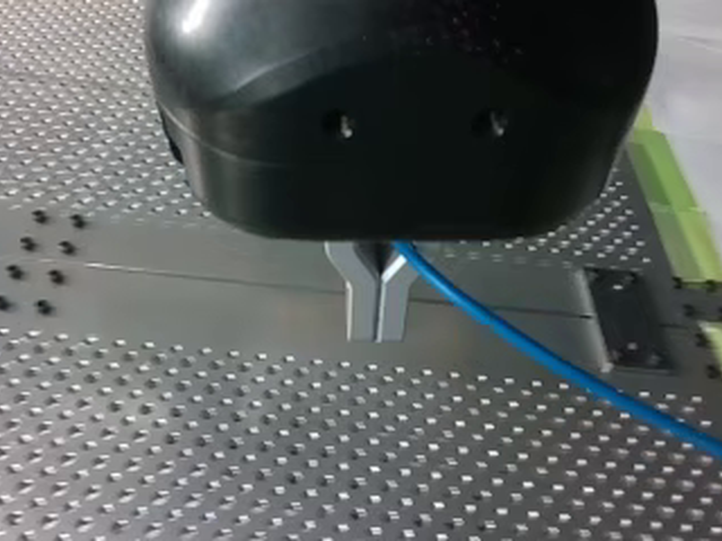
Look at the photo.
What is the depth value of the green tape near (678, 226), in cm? About 64.6 cm
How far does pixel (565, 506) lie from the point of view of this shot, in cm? About 44.1 cm
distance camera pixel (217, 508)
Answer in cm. About 40.7 cm
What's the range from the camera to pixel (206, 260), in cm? About 53.9 cm
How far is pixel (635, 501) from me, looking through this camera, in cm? About 45.1 cm
